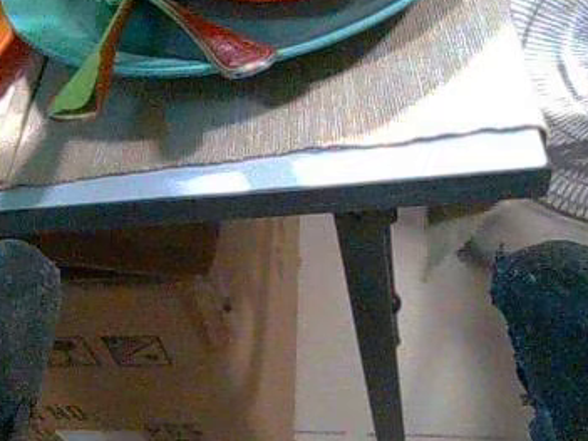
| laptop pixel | not in view |
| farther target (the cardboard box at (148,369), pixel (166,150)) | the cardboard box at (148,369) |
